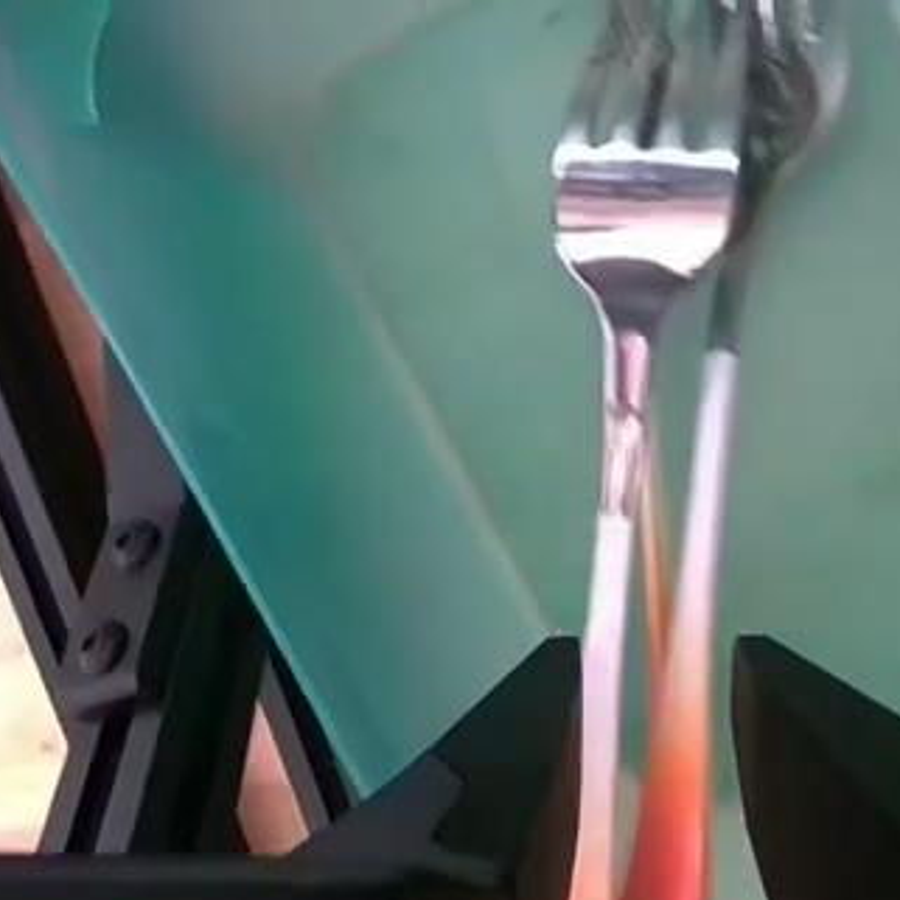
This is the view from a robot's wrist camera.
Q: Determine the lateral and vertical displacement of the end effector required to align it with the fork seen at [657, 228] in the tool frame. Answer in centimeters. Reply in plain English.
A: The in-plane displacement from the gripper axis to the fork seen at [657, 228] amounts to 0.3 cm to the right and 4.9 cm up.
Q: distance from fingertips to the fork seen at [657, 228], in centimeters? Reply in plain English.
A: The gap from the gripper tips to the fork seen at [657, 228] is around 6.4 cm.
